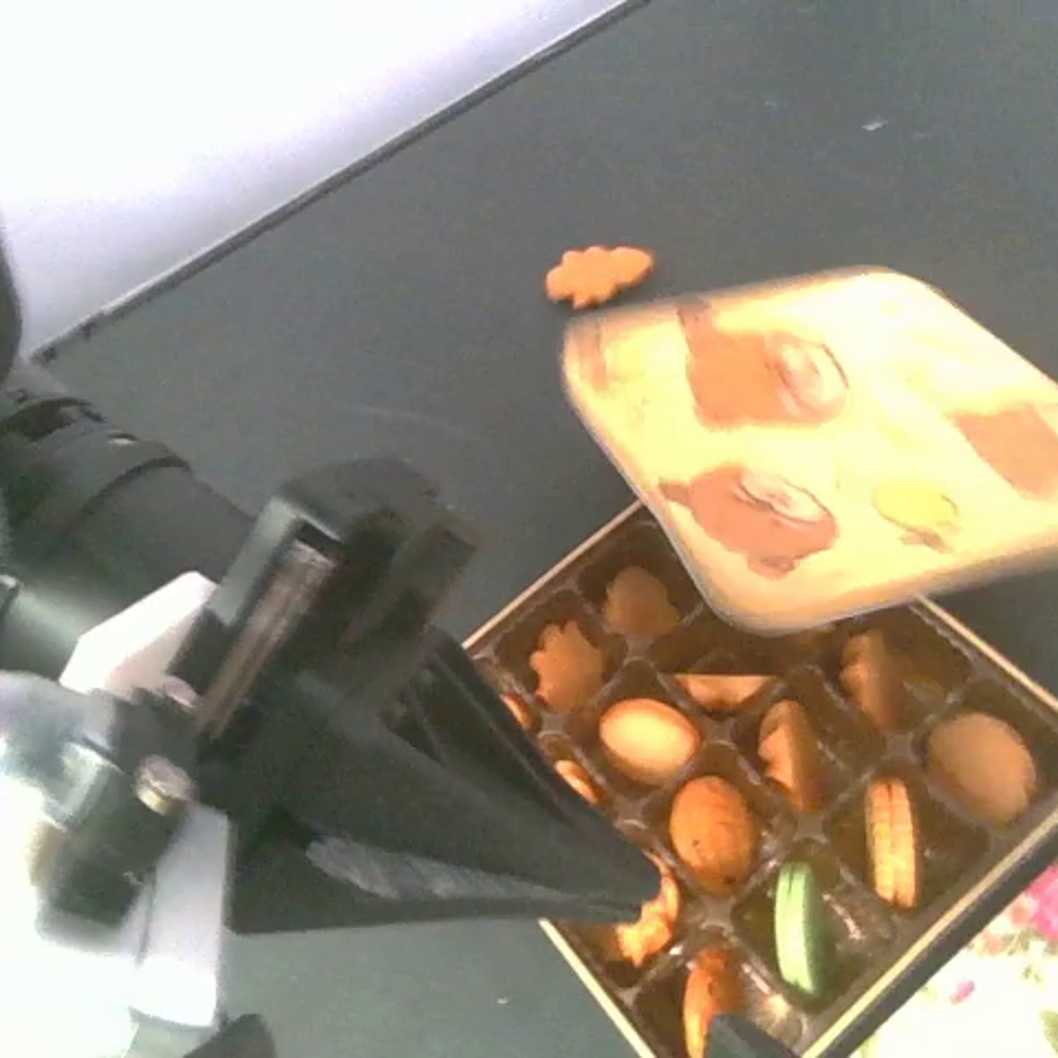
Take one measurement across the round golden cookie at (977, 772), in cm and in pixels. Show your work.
Real span ~ 3.1 cm
Edges: (954, 796), (1018, 732)
Span in the image = sqrt((1018 - 954)**2 + (796 - 732)**2) = 91 px
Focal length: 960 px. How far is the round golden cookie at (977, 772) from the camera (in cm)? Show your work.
Depth = focal length * real span / span in the image = 960 * 3.1 / 91 = 32.7 cm
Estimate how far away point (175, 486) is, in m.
0.174
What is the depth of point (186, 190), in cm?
63.4
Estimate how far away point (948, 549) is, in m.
0.333
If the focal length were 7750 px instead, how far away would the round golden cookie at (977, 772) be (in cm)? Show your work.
Depth = focal length * real span / span in the image = 7750 * 3.1 / 91 = 264.0 cm
